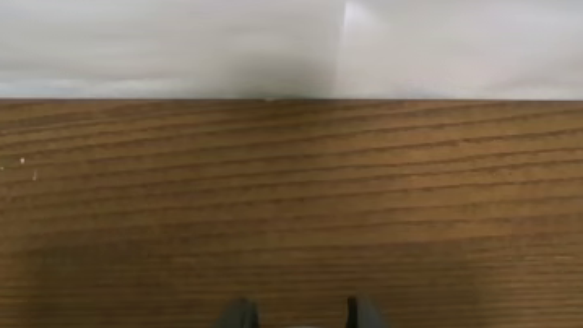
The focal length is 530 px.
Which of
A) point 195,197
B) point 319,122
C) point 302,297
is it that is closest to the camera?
point 302,297

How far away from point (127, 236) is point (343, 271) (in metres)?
0.094

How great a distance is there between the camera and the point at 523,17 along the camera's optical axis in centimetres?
22.5

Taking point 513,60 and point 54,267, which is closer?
point 54,267

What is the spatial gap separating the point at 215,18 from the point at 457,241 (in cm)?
14.2

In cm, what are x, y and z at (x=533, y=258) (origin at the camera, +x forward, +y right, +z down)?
(22.4, 10.4, 4.1)

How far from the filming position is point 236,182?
0.800ft

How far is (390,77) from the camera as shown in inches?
10.13

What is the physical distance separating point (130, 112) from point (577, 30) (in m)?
0.212

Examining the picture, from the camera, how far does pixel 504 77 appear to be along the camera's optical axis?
257mm

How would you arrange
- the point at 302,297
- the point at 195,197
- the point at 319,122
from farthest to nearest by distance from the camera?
the point at 319,122, the point at 195,197, the point at 302,297

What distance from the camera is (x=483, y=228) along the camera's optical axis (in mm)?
233

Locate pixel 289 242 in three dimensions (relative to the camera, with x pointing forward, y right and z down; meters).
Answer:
(0.228, -0.001, 0.034)

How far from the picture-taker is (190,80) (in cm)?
26.1

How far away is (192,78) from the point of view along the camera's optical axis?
0.260 meters

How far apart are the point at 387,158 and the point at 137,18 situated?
129 mm

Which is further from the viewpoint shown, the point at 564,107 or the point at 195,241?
the point at 564,107

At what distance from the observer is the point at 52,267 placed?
0.730 feet

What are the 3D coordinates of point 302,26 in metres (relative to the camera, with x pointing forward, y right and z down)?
(0.231, 0.005, -0.060)

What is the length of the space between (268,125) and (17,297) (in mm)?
132

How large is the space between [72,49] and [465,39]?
178 millimetres

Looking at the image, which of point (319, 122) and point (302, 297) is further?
point (319, 122)

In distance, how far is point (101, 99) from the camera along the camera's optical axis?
0.888ft
